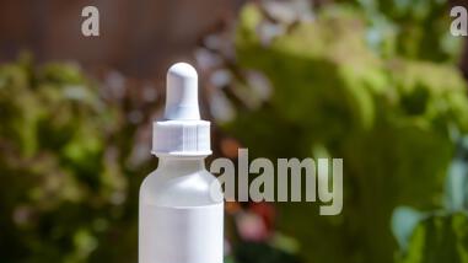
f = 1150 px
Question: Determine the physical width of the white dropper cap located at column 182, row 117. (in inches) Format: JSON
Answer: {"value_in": 0.9}

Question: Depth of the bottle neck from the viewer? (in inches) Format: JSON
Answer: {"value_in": 18.5}

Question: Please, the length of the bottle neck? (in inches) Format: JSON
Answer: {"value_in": 0.8}

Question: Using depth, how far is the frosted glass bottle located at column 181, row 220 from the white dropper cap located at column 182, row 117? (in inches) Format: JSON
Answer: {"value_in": 1.7}

